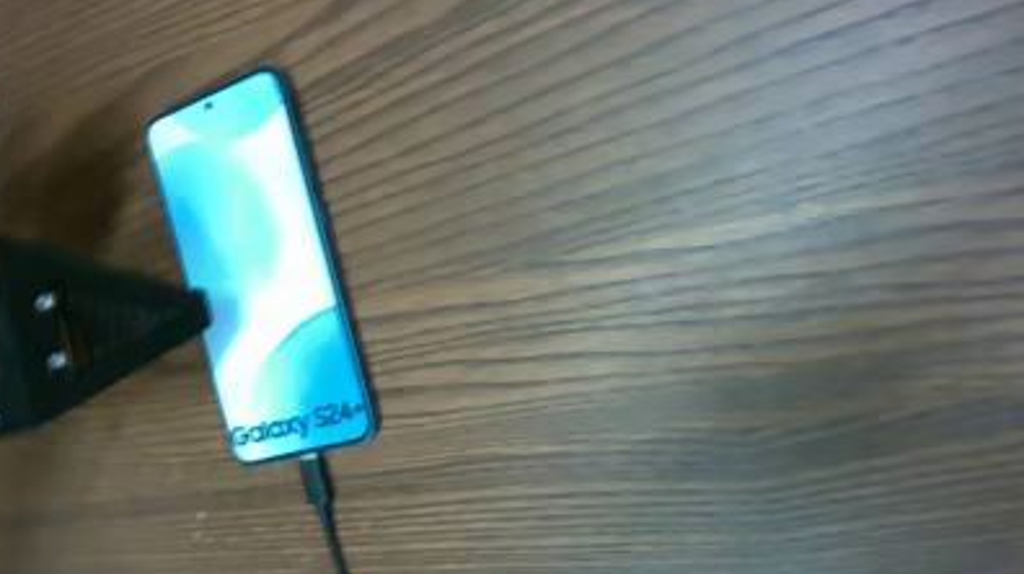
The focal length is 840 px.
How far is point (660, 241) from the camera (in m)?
0.299
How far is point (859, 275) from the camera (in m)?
0.277
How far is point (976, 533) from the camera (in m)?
0.277
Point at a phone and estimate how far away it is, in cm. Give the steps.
Position in the image: (226, 143)
Edges: (212, 91), (310, 451)
Apparent span = √((310 - 212)² + (451 - 91)²) = 373 px
Physical span ≈ 15.6 cm
Depth = focal length × physical span / apparent span = 840 × 15.6 / 373 = 35.1 cm
